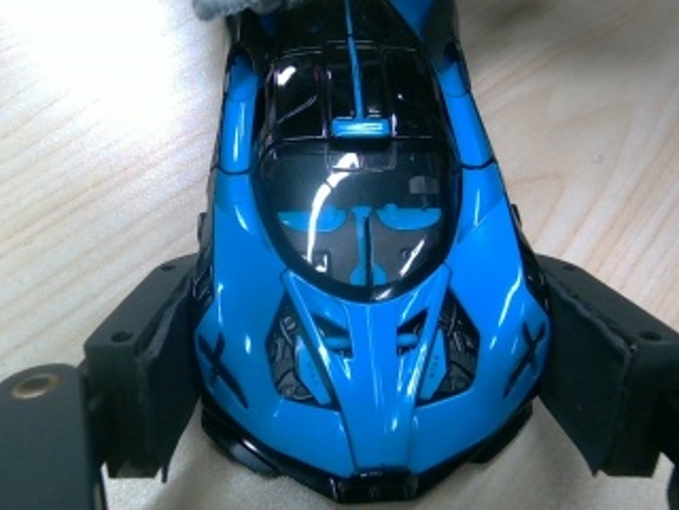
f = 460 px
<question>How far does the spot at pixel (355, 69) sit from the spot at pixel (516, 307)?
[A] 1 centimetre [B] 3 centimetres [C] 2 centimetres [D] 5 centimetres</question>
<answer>[D]</answer>
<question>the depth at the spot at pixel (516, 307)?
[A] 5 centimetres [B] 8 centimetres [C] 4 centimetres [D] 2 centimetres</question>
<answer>[B]</answer>
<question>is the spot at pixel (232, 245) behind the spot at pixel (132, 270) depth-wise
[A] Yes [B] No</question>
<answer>[B]</answer>
